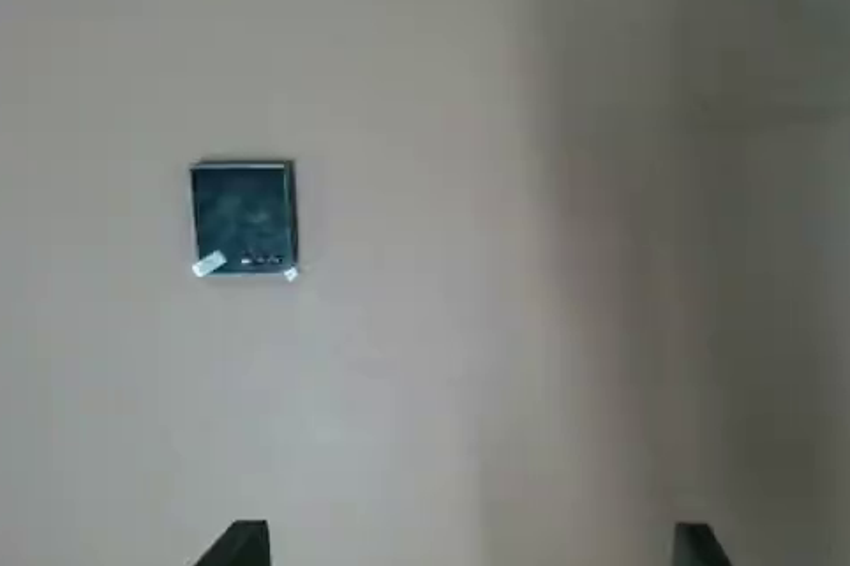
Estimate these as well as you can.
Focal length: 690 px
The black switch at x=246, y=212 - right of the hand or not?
nope
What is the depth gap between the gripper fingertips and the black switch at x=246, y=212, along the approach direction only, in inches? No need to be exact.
15 in
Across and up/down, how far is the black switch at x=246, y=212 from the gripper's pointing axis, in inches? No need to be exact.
left 8 in / up 3 in
